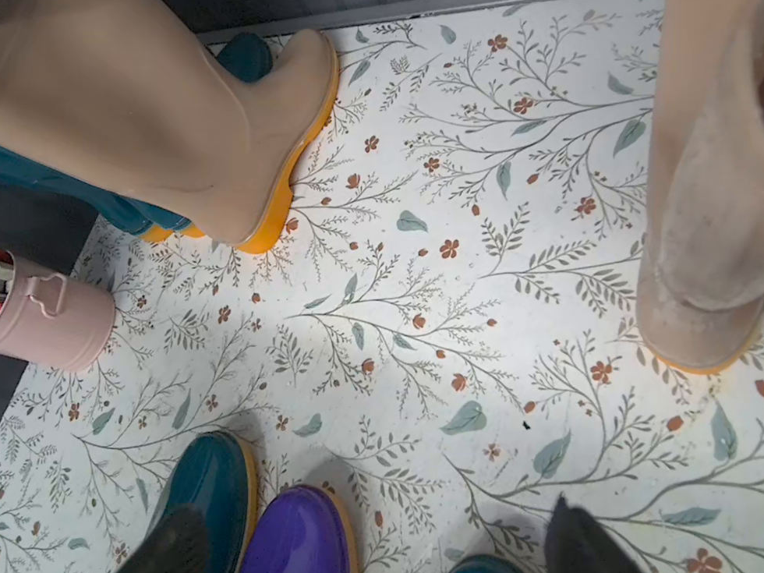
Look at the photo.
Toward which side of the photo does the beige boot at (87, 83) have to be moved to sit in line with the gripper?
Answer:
Right.
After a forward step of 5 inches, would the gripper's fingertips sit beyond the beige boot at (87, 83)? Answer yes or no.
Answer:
No.
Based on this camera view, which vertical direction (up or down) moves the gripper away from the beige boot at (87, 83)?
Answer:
Down.
